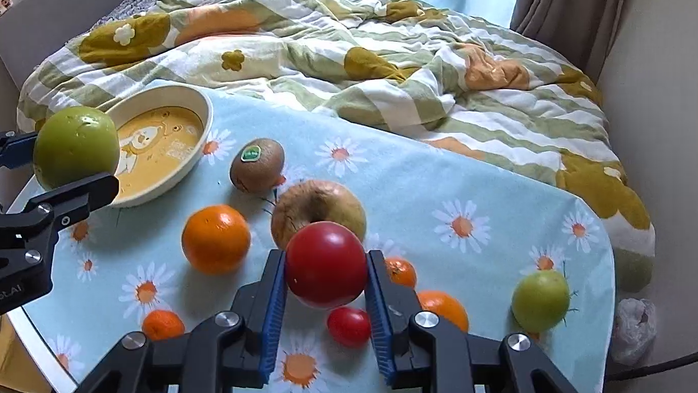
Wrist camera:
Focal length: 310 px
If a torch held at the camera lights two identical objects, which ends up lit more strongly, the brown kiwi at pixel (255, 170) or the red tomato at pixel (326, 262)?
The red tomato.
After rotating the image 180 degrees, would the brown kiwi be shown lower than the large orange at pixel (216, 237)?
Yes.
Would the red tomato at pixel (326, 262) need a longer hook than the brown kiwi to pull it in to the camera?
No.
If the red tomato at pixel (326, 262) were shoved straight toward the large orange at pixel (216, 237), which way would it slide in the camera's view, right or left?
Left.
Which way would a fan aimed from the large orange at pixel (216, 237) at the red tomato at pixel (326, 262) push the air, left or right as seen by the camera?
Right.
